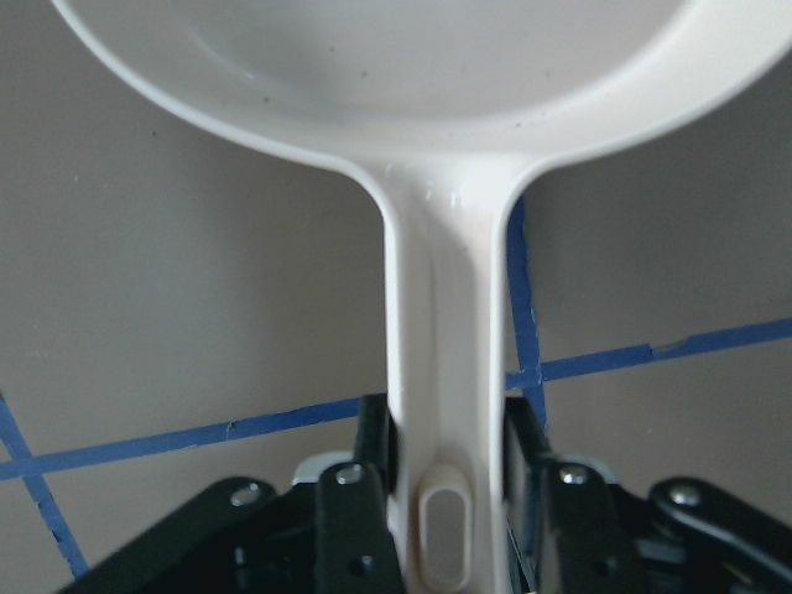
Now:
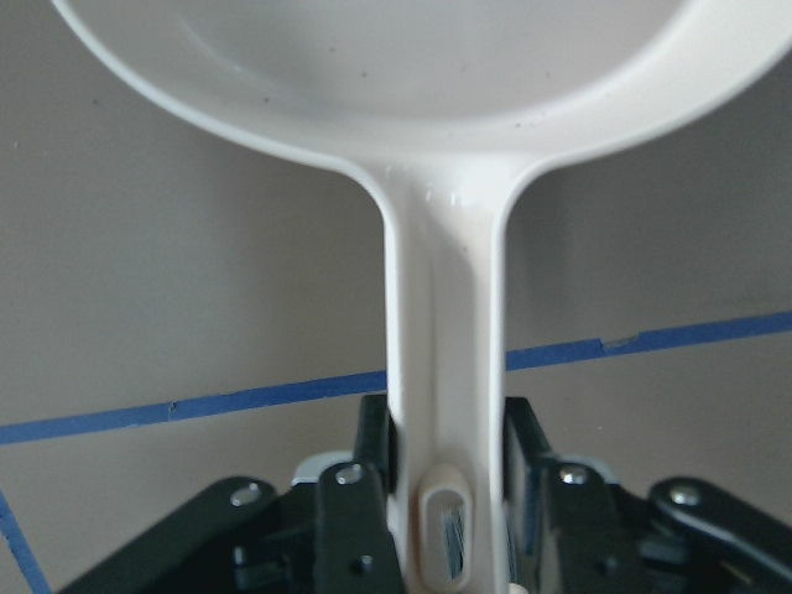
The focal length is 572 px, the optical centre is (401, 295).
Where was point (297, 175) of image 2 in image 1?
[349, 195]
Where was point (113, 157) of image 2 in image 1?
[169, 186]
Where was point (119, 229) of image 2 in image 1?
[176, 255]
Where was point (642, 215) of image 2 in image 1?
[689, 222]
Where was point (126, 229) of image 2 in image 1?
[183, 255]
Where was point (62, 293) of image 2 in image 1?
[121, 320]
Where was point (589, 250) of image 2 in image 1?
[637, 258]
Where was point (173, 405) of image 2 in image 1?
[231, 424]
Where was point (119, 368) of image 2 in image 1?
[177, 390]
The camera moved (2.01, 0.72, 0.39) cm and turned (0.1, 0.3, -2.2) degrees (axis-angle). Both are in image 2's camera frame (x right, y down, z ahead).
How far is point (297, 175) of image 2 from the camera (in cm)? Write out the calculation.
Same point in image 1: (349, 195)
Lens distortion: small
Without the rotation = (349, 195) rotated by (-0.1, -0.3, 2.2) degrees = (350, 194)
Disparity in x = 350 - 297 = 53 px
Pixels from centre = 350 - 401 = -51 px
Depth = (focal length * move right - pixels from centre * move ahead) / disparity = (572 * 2.01 - (-51) * 0.39) / 53 = (1149.72 - (-19.89)) / 53 = 1169.61 / 53 = 22.1 cm
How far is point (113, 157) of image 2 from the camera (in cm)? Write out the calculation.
Same point in image 1: (169, 186)
Lens distortion: small
Without the rotation = (169, 186) rotated by (-0.1, -0.3, 2.2) degrees = (170, 178)
Disparity in x = 170 - 113 = 57 px
Pixels from centre = 170 - 401 = -231 px
Depth = (focal length * move right - pixels from centre * move ahead) / disparity = (572 * 2.01 - (-231) * 0.39) / 57 = (1149.72 - (-90.09)) / 57 = 1239.81 / 57 = 21.8 cm
